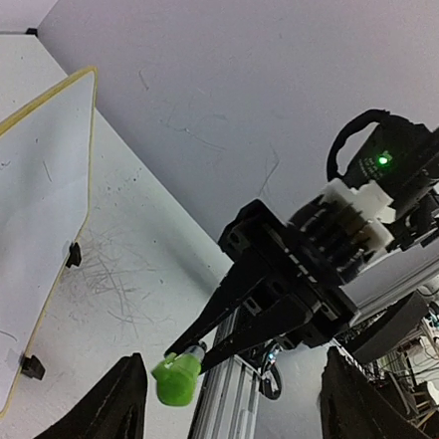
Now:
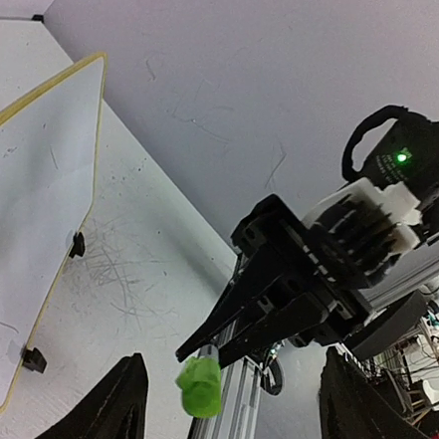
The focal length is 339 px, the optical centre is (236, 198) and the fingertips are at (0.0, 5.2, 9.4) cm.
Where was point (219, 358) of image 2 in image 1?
[204, 358]
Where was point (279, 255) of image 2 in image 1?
[262, 258]
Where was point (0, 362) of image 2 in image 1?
out of view
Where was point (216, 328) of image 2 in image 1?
[202, 329]
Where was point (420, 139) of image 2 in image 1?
[401, 142]
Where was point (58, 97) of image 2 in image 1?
[50, 111]
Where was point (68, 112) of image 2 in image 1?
[58, 127]
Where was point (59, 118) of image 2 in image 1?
[51, 132]
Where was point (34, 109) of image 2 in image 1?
[26, 124]
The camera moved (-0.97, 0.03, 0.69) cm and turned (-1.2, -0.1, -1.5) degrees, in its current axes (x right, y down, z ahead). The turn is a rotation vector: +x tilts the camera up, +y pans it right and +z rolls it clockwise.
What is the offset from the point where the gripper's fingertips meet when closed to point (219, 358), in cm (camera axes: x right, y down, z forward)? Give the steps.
In image 1: (204, 358)
Lens distortion: too large to triangulate
Estimated depth ~ 17.1 cm
Right of the camera ~ -0.9 cm
Down from the camera ~ 8.7 cm
Offset = (right, down, depth) - fingertips = (-0.9, 8.7, 17.1) - (0.0, 5.2, 9.4) = (-0.9, 3.5, 7.7) cm
Would the fingertips close on that exact spot? no
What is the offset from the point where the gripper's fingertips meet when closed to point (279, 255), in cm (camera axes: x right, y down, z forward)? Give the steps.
In image 1: (262, 258)
Lens distortion: small
Corrected for the turn = (262, 258) rotated by (1.2, 0.1, 1.5) degrees = (261, 251)
Parallax in x = 261 - 279 = -18 px
Pixels from centre = 261 - 236 = 25 px
Depth = (focal length * move right - pixels from centre * move ahead) / parallax = (339 * (-0.97) - 25 * 0.69) / (-18) = (-328.83 - 17.25) / (-18) = -346.08 / (-18) = 19.2 cm
Right of the camera = (x - centre x) * depth / focal length = (279 - 236) * 19.2 / 339 = 2.4 cm
Down from the camera = (y - centre y) * depth / focal length = (255 - 198) * 19.2 / 339 = 3.2 cm
Offset = (right, down, depth) - fingertips = (2.4, 3.2, 19.2) - (0.0, 5.2, 9.4) = (2.4, -2.0, 9.8) cm
Would the fingertips close on that exact spot? no
